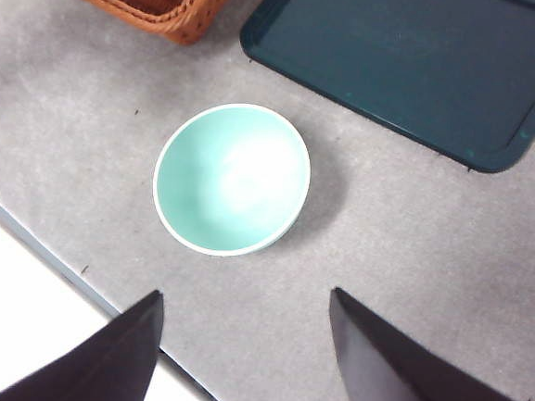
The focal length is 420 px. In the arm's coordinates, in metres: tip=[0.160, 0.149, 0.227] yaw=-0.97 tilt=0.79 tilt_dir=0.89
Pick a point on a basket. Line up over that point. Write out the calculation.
Basket: pixel (181, 18)
Where the gripper would land: (320, 345)
Error right in the picture: about -0.097 m
Error up in the picture: about 0.263 m
Picture right, in the arm's axes = (cos(yaw), sin(yaw)) = (cos(-0.97), sin(-0.97)) = (0.565, -0.825)
Picture up, in the arm's axes = (-sin(yaw), cos(yaw)) = (0.825, 0.565)
Move = error right * picture right + error up * picture up = -0.097 * (0.565, -0.825) + 0.263 * (0.825, 0.565) = (0.162, 0.229) m
Target = tip + move = (0.160, 0.149) + (0.162, 0.229) = (0.322, 0.378) m
Distance to move = sqrt(0.162^2 + 0.229^2) = 0.281 m
Lined up to begin with (within 0.02 m)? 0.281 >= 0.02, so no
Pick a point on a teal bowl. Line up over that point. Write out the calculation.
Teal bowl: pixel (233, 171)
Where the gripper would land: (320, 345)
Error right in the picture: about -0.068 m
Error up in the picture: about 0.146 m
Picture right, in the arm's axes = (cos(yaw), sin(yaw)) = (cos(-0.97), sin(-0.97)) = (0.565, -0.825)
Picture up, in the arm's axes = (-sin(yaw), cos(yaw)) = (0.825, 0.565)
Move = error right * picture right + error up * picture up = -0.068 * (0.565, -0.825) + 0.146 * (0.825, 0.565) = (0.082, 0.139) m
Target = tip + move = (0.160, 0.149) + (0.082, 0.139) = (0.242, 0.288) m
Distance to move = sqrt(0.082^2 + 0.139^2) = 0.161 m
Lined up to begin with (within 0.02 m)? 0.161 >= 0.02, so no
